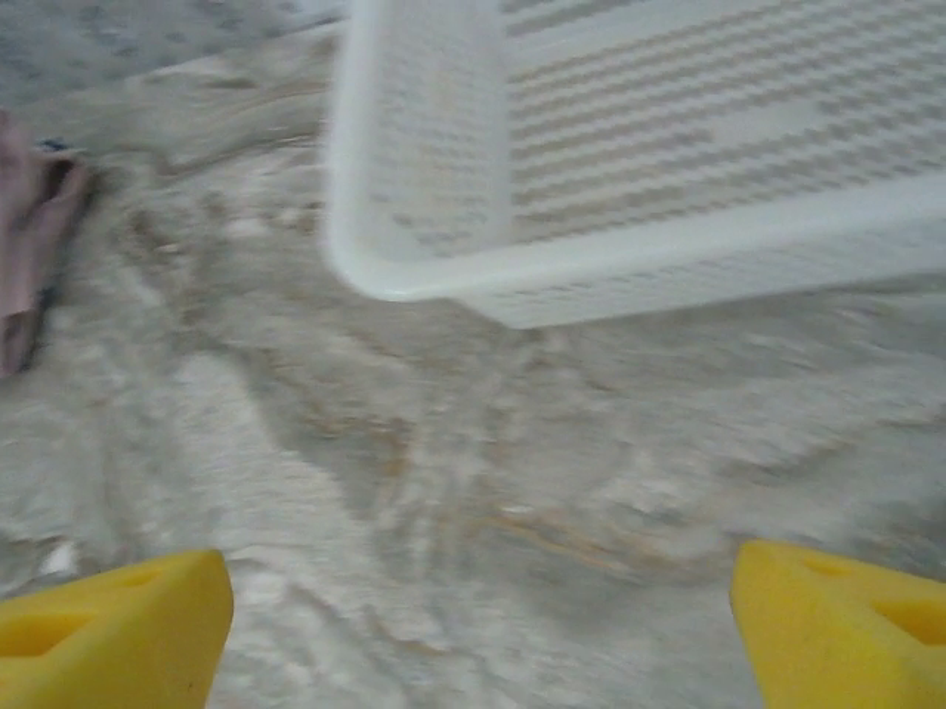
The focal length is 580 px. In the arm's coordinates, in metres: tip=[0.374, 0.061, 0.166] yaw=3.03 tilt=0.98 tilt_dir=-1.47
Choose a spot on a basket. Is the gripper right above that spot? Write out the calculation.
Basket: pixel (547, 161)
Spot straight below the gripper: (600, 629)
Offset right in the picture: about 0.000 m
Offset up in the picture: about 0.231 m
Picture right, in the arm's axes = (cos(yaw), sin(yaw)) = (cos(3.03), sin(3.03)) = (-0.994, 0.111)
Picture up, in the arm's axes = (-sin(yaw), cos(yaw)) = (-0.111, -0.994)
Move = offset right * picture right + offset up * picture up = 0.000 * (-0.994, 0.111) + 0.231 * (-0.111, -0.994) = (-0.026, -0.230) m
Target = tip + move = (0.374, 0.061) + (-0.026, -0.230) = (0.348, -0.169) m
Length of the move = sqrt((-0.026)^2 + (-0.230)^2) = 0.231 m
Lined up (within 0.02 m)? 0.231 >= 0.02, so no
